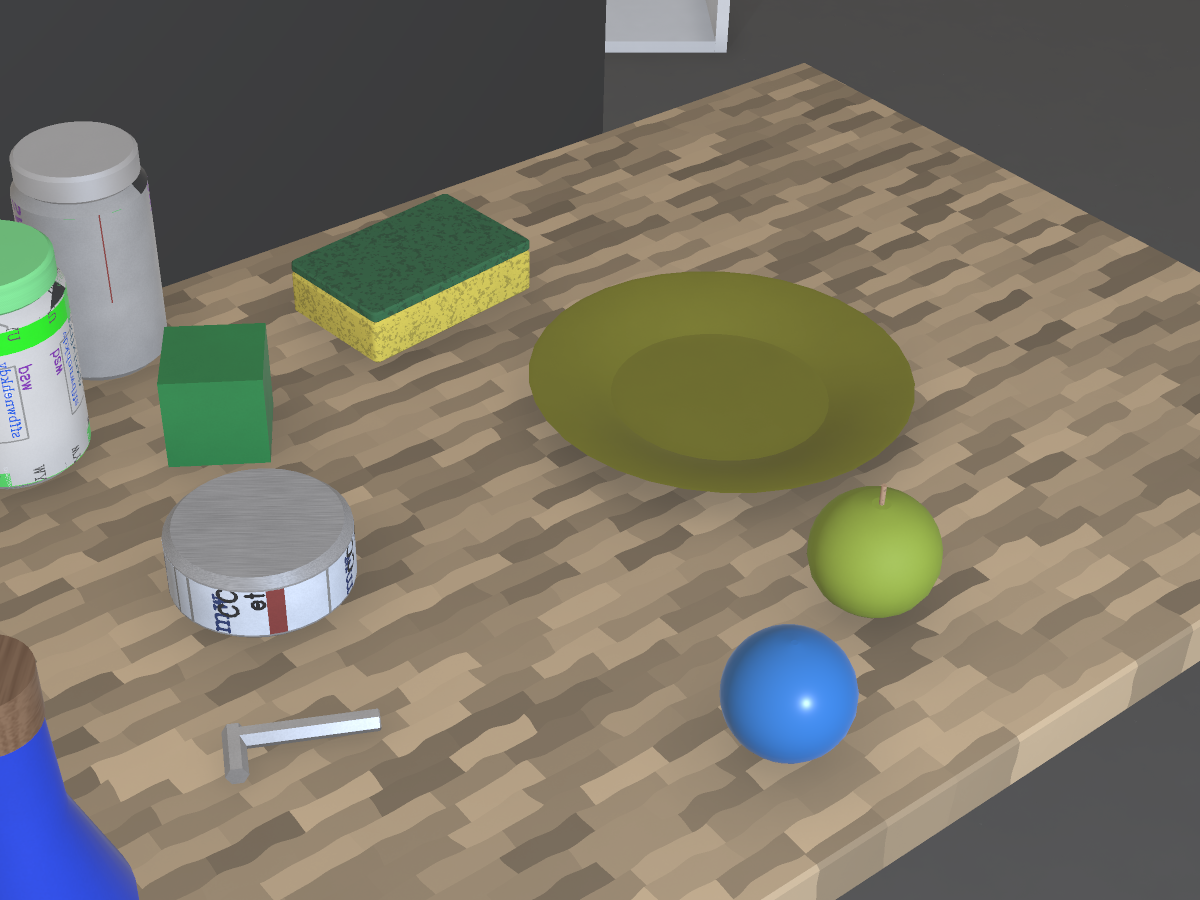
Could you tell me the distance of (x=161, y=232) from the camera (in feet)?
4.41

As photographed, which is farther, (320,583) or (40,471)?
(40,471)

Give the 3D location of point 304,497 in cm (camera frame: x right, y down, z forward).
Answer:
(-13.4, 2.2, 87.5)

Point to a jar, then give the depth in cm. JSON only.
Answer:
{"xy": [96, 239], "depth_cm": 94.9}

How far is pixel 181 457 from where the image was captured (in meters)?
0.94

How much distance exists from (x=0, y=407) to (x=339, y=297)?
0.20 metres

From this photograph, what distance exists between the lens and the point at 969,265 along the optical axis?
111.7cm

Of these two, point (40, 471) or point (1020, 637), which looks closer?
point (1020, 637)

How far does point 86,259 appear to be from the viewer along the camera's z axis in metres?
0.95

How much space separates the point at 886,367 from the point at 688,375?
0.10 metres

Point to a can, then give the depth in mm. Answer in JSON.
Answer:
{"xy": [260, 552], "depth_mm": 844}

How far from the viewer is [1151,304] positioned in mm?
1088

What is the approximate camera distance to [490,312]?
106.5cm

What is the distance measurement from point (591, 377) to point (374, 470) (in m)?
0.13

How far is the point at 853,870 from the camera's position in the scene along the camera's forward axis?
0.78m

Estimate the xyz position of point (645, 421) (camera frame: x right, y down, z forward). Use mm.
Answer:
(23, -14, 981)

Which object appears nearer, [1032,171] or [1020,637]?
[1020,637]

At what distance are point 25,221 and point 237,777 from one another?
0.33m

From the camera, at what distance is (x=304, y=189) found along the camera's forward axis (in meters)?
1.41
